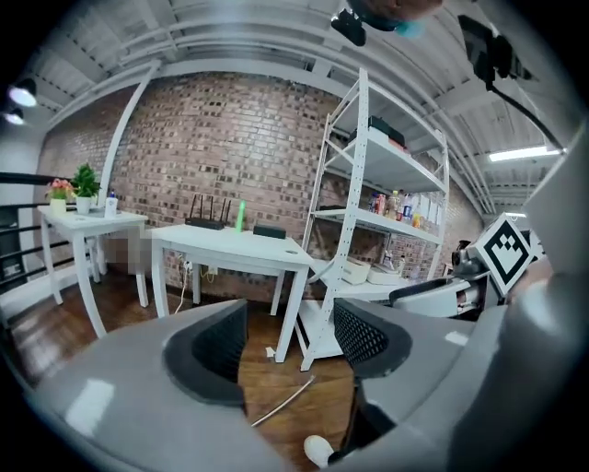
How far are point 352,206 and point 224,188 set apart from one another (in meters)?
0.987

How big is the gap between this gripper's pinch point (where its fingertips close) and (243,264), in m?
0.605

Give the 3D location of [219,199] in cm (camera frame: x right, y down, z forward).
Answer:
(-62.2, -28.4, 105.0)

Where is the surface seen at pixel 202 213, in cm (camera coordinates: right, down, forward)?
(-77.6, -17.2, 103.3)

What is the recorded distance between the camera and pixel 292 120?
3.535 ft

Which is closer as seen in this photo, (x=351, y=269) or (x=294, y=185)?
(x=351, y=269)

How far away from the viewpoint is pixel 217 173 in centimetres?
102.0

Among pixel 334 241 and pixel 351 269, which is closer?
pixel 351 269

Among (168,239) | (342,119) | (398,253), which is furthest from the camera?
(398,253)

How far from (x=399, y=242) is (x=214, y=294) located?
2137mm

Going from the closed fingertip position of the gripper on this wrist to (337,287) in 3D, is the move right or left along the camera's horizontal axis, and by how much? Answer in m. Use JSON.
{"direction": "right", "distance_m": 0.196}

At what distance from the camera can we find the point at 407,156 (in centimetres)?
63.4

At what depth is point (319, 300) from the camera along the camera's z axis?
1299 millimetres

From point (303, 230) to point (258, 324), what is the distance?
908 mm

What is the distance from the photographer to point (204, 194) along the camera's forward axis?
1019 millimetres

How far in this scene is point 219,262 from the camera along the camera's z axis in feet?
2.054

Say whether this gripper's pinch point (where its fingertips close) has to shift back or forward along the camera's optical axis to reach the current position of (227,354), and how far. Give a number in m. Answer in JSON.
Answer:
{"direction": "back", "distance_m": 0.043}

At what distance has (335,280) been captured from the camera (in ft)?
2.051

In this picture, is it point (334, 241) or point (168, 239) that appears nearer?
point (168, 239)

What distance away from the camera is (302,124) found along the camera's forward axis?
110.2cm

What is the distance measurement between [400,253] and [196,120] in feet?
8.760

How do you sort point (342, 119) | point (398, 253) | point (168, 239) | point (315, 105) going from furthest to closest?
point (398, 253)
point (315, 105)
point (342, 119)
point (168, 239)

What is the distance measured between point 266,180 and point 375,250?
1.353 m

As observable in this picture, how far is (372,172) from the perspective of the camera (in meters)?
0.997

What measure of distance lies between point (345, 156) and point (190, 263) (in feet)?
4.723

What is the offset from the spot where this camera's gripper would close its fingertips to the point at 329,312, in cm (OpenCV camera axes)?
(16.4, 34.1, 53.0)

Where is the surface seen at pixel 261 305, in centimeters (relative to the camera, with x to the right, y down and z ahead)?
(-31.6, 68.3, 122.5)
